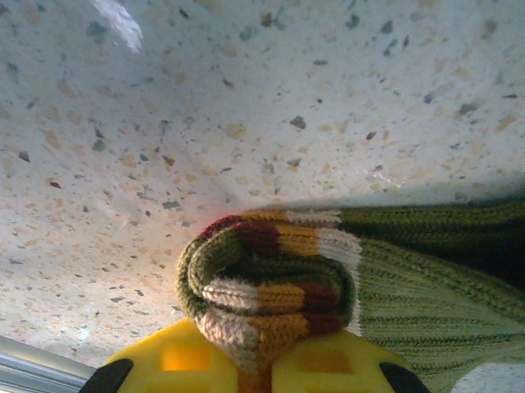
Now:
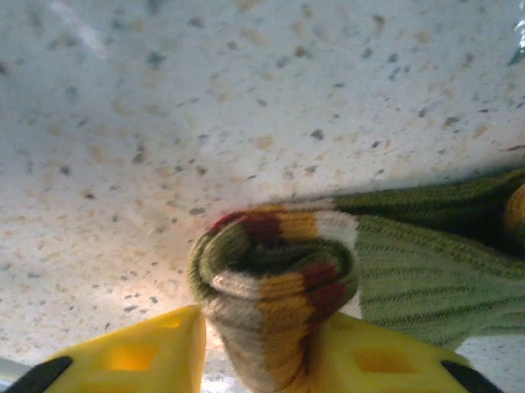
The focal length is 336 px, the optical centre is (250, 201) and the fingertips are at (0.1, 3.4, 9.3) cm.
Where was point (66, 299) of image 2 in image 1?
[52, 286]
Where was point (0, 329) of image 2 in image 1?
out of view
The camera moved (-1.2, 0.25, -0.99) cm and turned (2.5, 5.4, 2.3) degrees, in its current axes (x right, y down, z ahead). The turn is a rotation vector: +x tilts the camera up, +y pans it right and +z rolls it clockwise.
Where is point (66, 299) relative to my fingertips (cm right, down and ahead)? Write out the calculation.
Match in image 1: (52, 286)
Lens distortion: small
Without the rotation = (52, 286) rotated by (-2.5, -5.4, -2.3) degrees = (8, 317)
Shift in x = 8 - 66 = -58 px
Pixels from centre = 8 - 250 = -242 px
Depth = (focal length · move right - pixels from centre · move ahead) / shift = (336 · (-1.2) - (-242) · (-0.99)) / (-58) = (-403.2 - 239.58) / (-58) = -642.78 / (-58) = 11.1 cm
Right of the camera = (x - centre x) · depth / focal length = (66 - 250) · 11.1 / 336 = -6.1 cm
Down from the camera = (y - centre y) · depth / focal length = (299 - 201) · 11.1 / 336 = 3.2 cm
Offset = (right, down, depth) - fingertips = (-6.1, 3.2, 11.1) - (0.1, 3.4, 9.3) = (-6.2, -0.2, 1.8) cm
Between the fingers? no
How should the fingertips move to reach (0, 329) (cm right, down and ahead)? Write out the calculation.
Match in image 1: out of view, so can't triangulate
Depth ≈ 11.9 cm
Right of the camera ≈ -9.0 cm
Down from the camera ≈ 4.6 cm
Offset = (right, down, depth) - fingertips = (-9.0, 4.6, 11.9) - (0.1, 3.4, 9.3) = (-9.1, 1.2, 2.6) cm
Between the fingers? no
